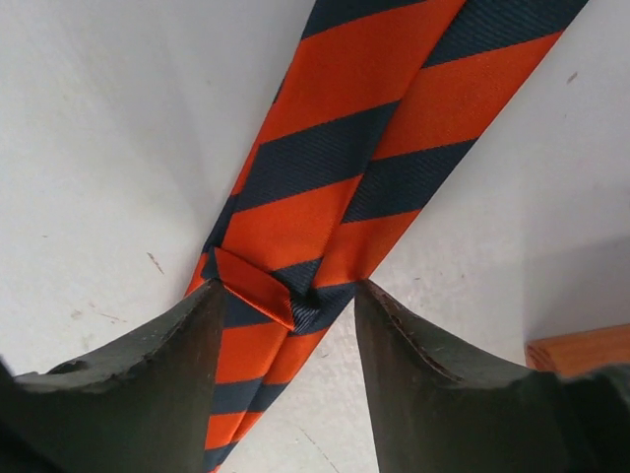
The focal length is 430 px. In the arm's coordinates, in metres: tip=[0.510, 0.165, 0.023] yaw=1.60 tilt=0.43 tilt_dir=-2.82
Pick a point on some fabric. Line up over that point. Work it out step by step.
Fabric: at (409, 71)
Going straight down, the gripper lands at: (288, 283)
Offset right in the picture ~ 0.035 m
Offset up in the picture ~ 0.071 m
Picture right, in the arm's axes = (cos(yaw), sin(yaw)) = (cos(1.60), sin(1.60)) = (-0.029, 1.000)
Picture up, in the arm's axes = (-sin(yaw), cos(yaw)) = (-1.000, -0.029)
Move = offset right * picture right + offset up * picture up = 0.035 * (-0.029, 1.000) + 0.071 * (-1.000, -0.029) = (-0.072, 0.033) m
Target = tip + move = (0.510, 0.165) + (-0.072, 0.033) = (0.438, 0.198) m
Distance to move = sqrt((-0.072)**2 + 0.033**2) = 0.079 m
Already lined up (within 0.02 m)? 0.079 >= 0.02, so no
